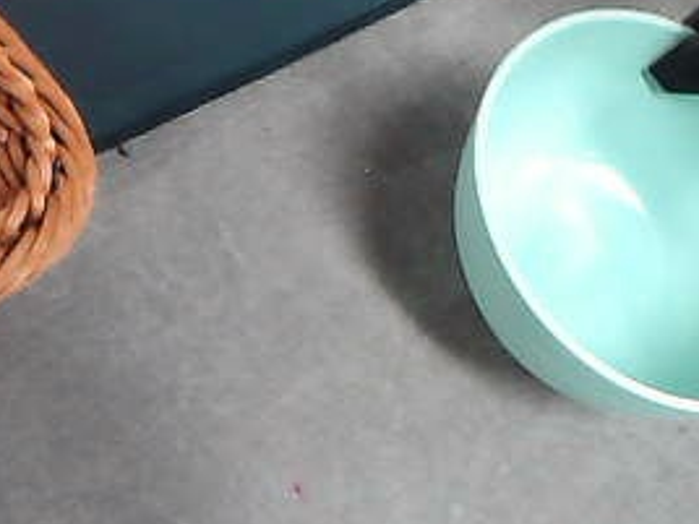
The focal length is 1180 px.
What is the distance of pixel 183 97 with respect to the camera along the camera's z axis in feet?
1.197

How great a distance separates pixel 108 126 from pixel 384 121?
0.086 metres

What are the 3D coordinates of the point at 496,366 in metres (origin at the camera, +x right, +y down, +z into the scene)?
(0.044, 0.032, 0.356)

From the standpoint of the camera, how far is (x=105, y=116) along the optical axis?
354 mm

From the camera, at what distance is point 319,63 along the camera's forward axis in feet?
1.277

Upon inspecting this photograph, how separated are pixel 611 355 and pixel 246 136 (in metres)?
0.130

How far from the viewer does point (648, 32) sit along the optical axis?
354mm

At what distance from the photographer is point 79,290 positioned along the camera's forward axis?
0.333 meters

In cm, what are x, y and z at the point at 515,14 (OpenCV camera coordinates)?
(5.9, -8.9, 42.3)

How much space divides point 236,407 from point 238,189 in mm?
69

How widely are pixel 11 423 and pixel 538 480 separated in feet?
0.470

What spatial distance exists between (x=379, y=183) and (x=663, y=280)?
97 millimetres

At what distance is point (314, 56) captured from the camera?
1.280 feet

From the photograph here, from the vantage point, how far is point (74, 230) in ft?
0.909

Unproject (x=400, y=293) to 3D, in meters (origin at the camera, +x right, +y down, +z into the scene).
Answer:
(0.015, 0.009, 0.358)

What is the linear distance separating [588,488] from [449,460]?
44 millimetres

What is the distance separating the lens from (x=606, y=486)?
347mm

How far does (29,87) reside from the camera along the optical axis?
0.927 ft
